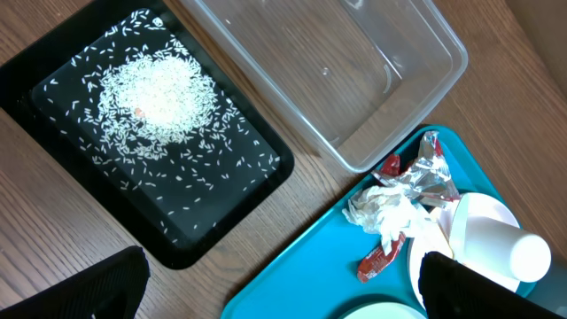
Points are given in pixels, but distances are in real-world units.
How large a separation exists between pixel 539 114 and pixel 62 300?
0.595 meters

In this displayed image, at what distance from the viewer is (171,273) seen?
13.63 inches

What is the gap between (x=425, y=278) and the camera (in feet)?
0.305

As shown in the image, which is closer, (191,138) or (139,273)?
(139,273)

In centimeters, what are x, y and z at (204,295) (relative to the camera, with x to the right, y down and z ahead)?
(-9.9, 16.7, 35.4)

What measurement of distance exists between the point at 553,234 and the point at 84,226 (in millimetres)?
670

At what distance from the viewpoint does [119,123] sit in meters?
0.329

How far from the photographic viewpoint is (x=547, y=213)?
45.1 centimetres

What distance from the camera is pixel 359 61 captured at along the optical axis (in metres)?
0.386

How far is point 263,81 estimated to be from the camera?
277 mm

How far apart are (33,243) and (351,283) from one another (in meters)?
0.383

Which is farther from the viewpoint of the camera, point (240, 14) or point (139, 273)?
point (240, 14)

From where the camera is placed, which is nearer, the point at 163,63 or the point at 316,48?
the point at 163,63

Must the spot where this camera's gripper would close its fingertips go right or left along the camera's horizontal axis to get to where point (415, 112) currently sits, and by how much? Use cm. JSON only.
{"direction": "right", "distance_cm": 14.0}

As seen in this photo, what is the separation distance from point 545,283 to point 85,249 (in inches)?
24.77

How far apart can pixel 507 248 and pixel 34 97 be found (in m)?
0.565

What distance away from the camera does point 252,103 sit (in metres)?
0.355

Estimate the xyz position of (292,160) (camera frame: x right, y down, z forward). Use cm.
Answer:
(1.0, 0.1, 34.1)

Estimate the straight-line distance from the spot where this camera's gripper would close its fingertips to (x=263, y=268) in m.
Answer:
0.293

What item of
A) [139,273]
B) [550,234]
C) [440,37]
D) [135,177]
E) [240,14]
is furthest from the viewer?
[550,234]

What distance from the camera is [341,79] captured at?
382 millimetres

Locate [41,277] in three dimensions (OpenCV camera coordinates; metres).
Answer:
(-0.272, 0.132, 0.319)

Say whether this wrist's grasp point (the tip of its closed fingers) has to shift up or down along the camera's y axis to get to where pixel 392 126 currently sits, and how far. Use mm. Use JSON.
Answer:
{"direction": "up", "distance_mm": 72}

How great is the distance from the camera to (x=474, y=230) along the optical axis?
1.245ft

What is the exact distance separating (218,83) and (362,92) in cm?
19.0

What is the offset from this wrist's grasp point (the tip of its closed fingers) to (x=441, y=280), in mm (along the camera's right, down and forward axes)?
(47, 1, -12)

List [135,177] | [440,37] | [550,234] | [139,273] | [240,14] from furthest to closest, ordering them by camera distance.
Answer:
[550,234] → [240,14] → [135,177] → [440,37] → [139,273]
